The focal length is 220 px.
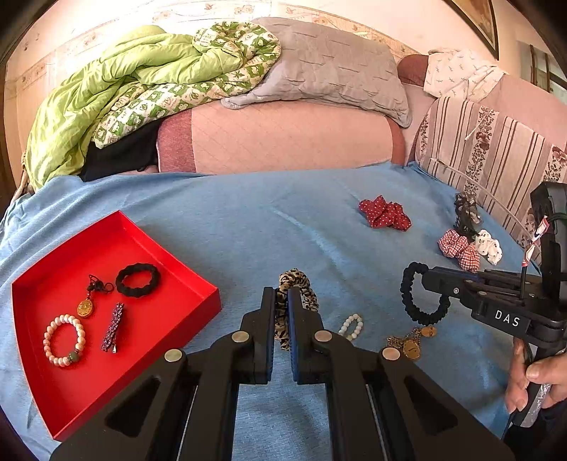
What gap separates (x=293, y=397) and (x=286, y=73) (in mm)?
630

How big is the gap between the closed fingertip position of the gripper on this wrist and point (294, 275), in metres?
0.015

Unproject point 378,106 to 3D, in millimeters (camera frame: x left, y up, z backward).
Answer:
(-324, 440, -584)

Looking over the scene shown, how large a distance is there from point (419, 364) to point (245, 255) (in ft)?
0.812

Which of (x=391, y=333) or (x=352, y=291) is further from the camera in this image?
(x=352, y=291)

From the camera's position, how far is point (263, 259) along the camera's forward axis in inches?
10.90

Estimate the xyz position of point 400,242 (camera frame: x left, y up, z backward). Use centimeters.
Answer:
(-20.2, -0.9, -33.1)

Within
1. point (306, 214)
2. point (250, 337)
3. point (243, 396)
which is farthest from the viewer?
point (306, 214)

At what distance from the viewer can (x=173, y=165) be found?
48.2 centimetres

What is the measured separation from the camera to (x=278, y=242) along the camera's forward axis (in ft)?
1.006

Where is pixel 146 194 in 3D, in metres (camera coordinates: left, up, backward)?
(0.282, 0.088, -0.383)

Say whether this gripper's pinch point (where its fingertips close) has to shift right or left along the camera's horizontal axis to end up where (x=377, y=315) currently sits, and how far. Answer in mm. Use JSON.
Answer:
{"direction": "right", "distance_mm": 108}

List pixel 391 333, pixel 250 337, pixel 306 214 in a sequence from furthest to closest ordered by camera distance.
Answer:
pixel 306 214
pixel 391 333
pixel 250 337

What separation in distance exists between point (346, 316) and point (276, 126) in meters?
0.481

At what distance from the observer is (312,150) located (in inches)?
22.21

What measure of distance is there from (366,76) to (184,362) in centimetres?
80.8

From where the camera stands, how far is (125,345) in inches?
6.03

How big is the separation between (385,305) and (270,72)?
1.884ft

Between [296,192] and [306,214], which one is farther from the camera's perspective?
[296,192]

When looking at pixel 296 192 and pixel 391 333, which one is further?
pixel 296 192

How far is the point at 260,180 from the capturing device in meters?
0.473

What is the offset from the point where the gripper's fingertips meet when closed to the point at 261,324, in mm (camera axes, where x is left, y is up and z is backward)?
(9, -3, 41)

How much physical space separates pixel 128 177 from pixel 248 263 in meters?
0.370

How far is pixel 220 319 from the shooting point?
0.666 feet

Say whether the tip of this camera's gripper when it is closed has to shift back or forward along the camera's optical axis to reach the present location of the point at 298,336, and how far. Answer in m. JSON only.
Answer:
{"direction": "back", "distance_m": 0.049}

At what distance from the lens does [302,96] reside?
0.504 metres

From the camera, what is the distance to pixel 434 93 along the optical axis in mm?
517
